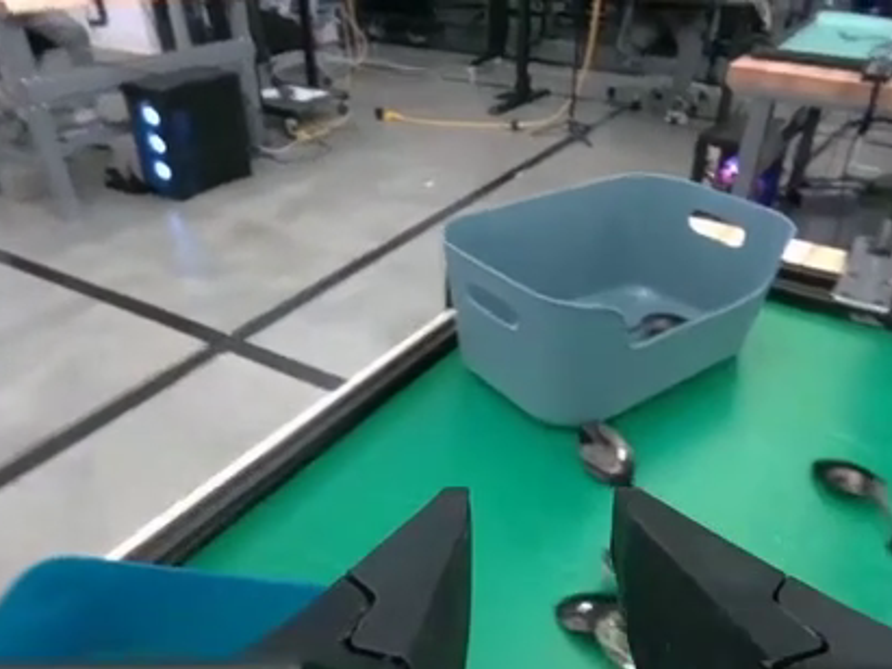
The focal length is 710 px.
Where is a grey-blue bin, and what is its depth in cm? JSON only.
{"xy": [584, 259], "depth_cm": 67.1}
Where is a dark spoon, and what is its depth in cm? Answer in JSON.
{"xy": [845, 476], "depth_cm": 48.7}
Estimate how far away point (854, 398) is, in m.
0.574
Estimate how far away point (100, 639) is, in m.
0.357
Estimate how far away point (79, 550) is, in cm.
147.9
